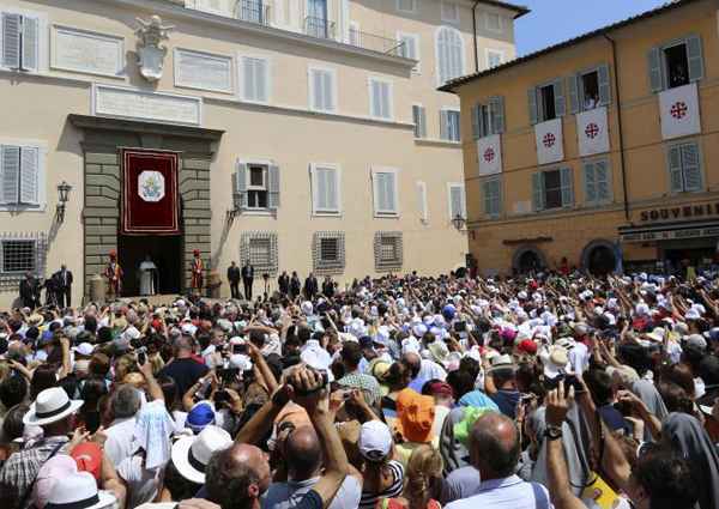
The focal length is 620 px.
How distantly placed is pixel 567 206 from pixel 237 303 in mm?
15200

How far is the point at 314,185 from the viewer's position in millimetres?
27625

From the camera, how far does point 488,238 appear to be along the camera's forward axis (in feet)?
98.7

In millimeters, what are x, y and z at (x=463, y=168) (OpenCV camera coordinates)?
(5554, -4623, 33469)

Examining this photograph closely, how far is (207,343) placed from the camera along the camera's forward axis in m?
8.34

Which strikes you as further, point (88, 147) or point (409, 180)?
point (409, 180)

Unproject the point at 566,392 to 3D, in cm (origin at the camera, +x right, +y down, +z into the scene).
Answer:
(105, 70, 319)

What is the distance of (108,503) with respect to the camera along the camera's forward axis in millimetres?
3004

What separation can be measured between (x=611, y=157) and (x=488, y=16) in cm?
1591

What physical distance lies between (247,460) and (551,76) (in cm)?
2778

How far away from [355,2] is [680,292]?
24.4m

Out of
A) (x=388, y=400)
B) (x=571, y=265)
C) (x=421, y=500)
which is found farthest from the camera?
(x=571, y=265)

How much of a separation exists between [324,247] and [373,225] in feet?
9.54

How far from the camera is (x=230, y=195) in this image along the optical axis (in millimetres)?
25406

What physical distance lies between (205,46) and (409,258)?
13.2m

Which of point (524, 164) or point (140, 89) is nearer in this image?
point (140, 89)

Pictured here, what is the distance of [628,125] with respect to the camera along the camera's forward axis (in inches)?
981

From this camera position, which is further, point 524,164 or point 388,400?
point 524,164

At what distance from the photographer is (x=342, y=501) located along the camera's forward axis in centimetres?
295

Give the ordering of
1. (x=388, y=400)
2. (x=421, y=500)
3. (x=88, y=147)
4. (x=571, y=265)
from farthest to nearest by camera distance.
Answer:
(x=571, y=265) > (x=88, y=147) > (x=388, y=400) > (x=421, y=500)

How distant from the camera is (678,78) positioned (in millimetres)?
23797

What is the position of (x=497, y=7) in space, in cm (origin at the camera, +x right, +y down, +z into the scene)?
(832, -1483, 3753)

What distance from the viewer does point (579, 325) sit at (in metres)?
8.66
